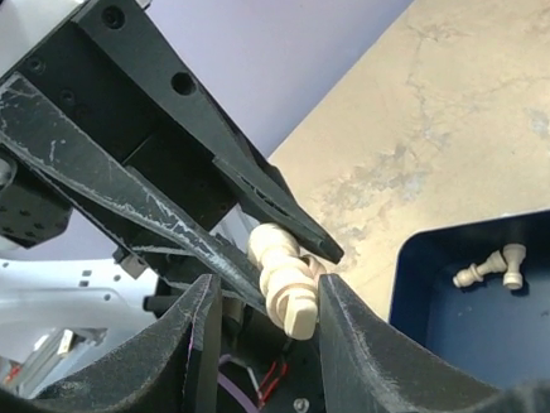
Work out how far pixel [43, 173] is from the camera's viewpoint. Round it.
Pixel [43, 173] sits about 19 centimeters away.
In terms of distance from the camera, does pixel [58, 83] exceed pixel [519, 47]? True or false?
false
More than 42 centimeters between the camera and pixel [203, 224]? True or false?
false
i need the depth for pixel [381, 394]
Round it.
I'd estimate 7 centimeters.
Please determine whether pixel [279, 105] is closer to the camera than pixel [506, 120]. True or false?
false
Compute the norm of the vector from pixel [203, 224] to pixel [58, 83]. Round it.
Looks like 8 centimeters.
